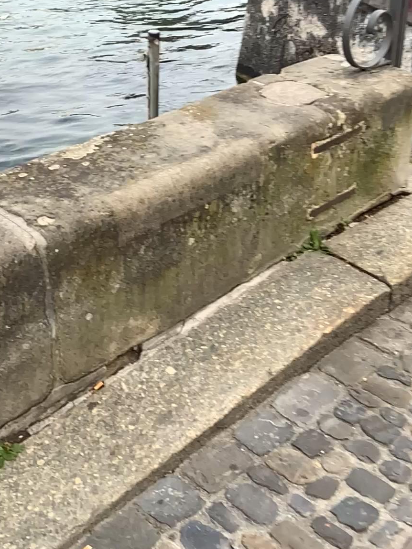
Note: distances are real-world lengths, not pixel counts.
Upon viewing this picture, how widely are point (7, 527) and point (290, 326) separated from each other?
1.00m

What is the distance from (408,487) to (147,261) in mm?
856

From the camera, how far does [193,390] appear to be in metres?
2.16

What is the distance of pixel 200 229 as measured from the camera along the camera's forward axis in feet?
7.32

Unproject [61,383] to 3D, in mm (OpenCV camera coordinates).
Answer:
(-399, 300, 2121)

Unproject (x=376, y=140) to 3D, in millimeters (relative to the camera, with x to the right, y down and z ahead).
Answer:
(580, -458, 2608)

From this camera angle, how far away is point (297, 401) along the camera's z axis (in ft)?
7.18

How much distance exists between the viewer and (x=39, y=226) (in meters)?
1.85

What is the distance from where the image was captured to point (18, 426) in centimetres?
202

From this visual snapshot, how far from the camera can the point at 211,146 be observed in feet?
7.44

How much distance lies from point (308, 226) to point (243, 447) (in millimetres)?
871

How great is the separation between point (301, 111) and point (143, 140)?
1.93ft

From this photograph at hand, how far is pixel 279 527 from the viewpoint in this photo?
1839 millimetres

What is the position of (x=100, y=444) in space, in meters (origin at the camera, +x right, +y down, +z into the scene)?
(-0.27, 0.43, 1.99)

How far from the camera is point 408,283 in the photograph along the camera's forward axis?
2.51 metres

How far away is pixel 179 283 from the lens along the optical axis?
225 cm
